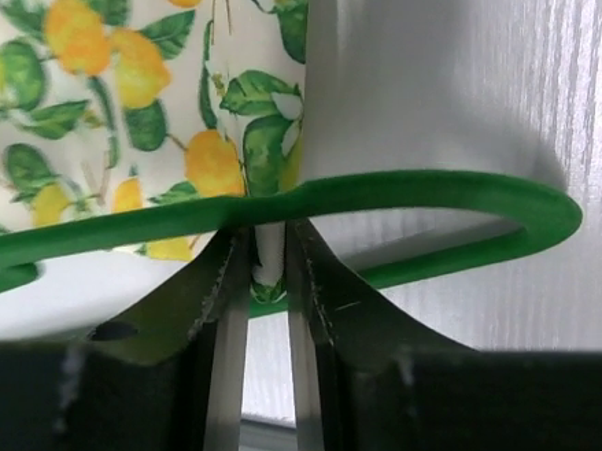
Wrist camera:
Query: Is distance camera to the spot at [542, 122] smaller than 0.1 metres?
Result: No.
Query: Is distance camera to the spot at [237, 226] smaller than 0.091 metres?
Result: No.
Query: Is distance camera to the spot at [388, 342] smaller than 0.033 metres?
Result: No.
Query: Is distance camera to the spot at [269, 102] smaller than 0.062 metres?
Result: No.
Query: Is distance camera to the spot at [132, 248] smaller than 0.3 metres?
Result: Yes.
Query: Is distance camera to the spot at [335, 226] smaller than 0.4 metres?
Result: Yes.
